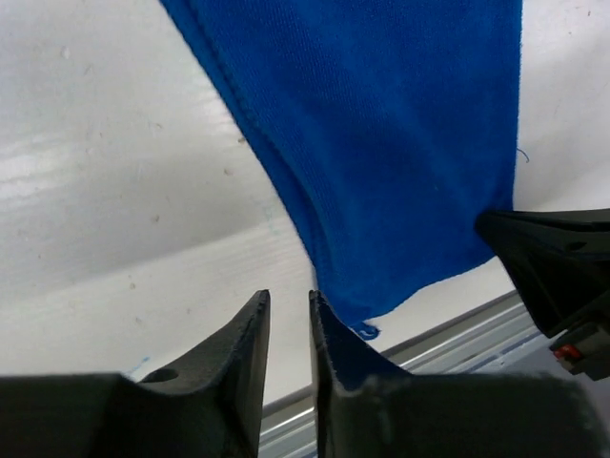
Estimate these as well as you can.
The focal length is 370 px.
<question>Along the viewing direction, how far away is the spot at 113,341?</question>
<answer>18.2 cm.</answer>
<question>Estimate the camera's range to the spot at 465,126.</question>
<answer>19.9 cm.</answer>
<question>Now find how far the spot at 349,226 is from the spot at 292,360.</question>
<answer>10.3 cm.</answer>
